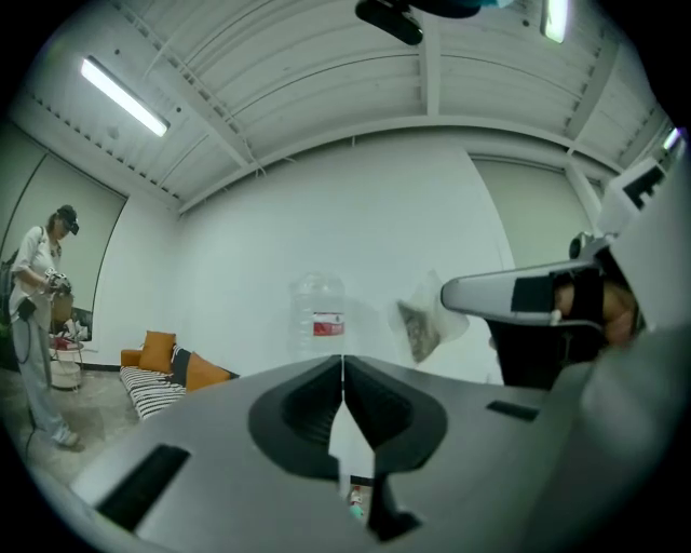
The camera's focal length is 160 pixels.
Input: what depth is the spot at pixel (x=441, y=362) at
No need to be exact. Tell me briefly.
Output: Somewhere near 68 cm.
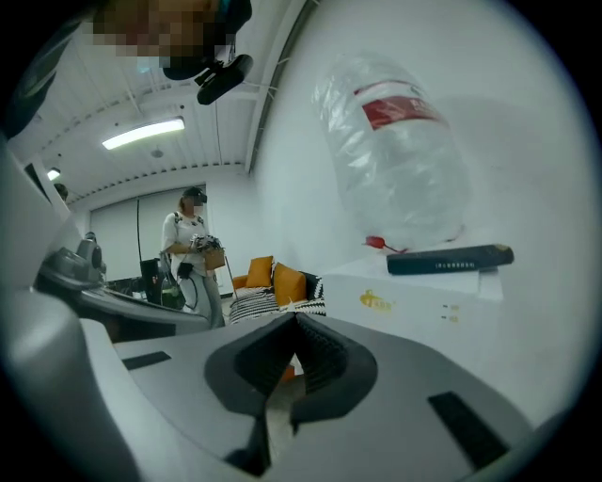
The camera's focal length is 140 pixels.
Input: what depth is the spot at pixel (x=298, y=182) at
No need to be exact. Tell me briefly.
Output: Somewhere near 107 cm.
